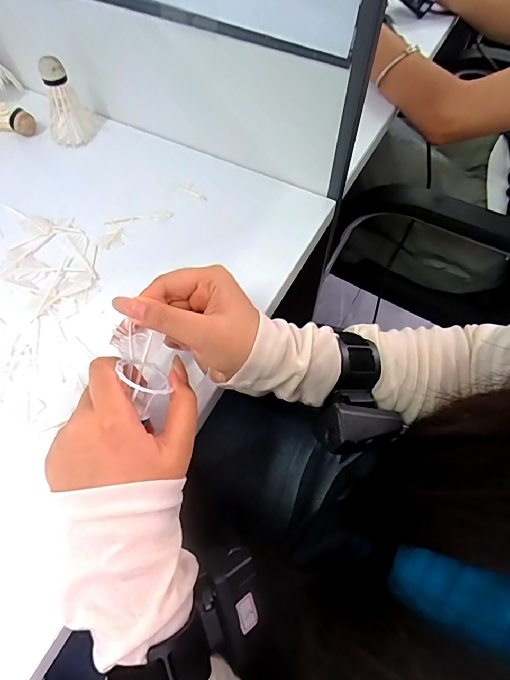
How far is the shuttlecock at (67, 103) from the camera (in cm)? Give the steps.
Endpoints: (55, 56), (73, 147)
Real span ≈ 10.7 cm
Span in pixels = sqrt((73 - 55)^2 + (147 - 56)^2) = 93 px
Focal length ≈ 400 px
Distance = focal length * real span / span in pixels = 400 * 10.7 / 93 = 46.0 cm
